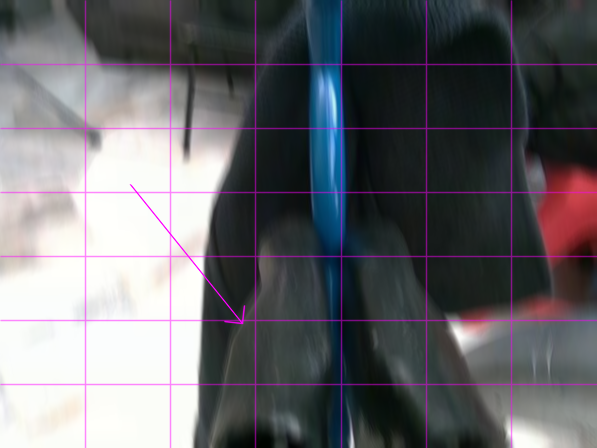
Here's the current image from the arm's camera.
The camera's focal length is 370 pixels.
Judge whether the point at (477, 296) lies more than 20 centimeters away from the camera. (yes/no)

No

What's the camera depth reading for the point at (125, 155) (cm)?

It's about 115.6 centimeters away.

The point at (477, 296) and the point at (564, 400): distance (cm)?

It's about 24.5 centimeters.

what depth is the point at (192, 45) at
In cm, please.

Somewhere near 94.3 centimeters.

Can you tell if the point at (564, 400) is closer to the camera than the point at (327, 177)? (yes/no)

No

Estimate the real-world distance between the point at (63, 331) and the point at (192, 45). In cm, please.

The distance is about 74.5 centimeters.

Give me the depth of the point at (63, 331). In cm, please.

The point at (63, 331) sits about 81.4 centimeters away.

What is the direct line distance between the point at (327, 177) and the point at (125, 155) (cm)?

Best guess: 121.5 centimeters.

